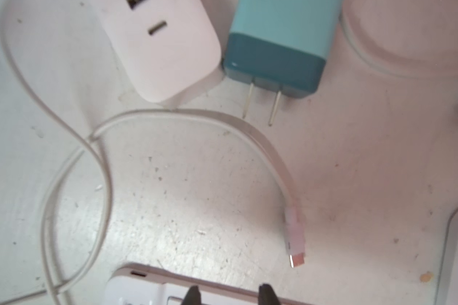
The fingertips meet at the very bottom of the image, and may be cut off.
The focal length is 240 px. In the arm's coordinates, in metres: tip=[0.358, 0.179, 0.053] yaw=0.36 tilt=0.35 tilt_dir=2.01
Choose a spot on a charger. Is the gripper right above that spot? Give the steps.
Charger: at (289, 6)
Spot straight below the gripper: (236, 247)
Offset right in the image ≈ 0.021 m
Offset up in the image ≈ 0.107 m
Image right, in the arm's axes = (cos(yaw), sin(yaw)) = (cos(0.36), sin(0.36)) = (0.936, 0.352)
Image up, in the arm's axes = (-sin(yaw), cos(yaw)) = (-0.352, 0.936)
Move = offset right * image right + offset up * image up = 0.021 * (0.936, 0.352) + 0.107 * (-0.352, 0.936) = (-0.018, 0.108) m
Target = tip + move = (0.358, 0.179) + (-0.018, 0.108) = (0.340, 0.287) m
Length of the move = sqrt((-0.018)^2 + 0.108^2) = 0.109 m
Lined up (within 0.02 m)? 0.109 >= 0.02, so no
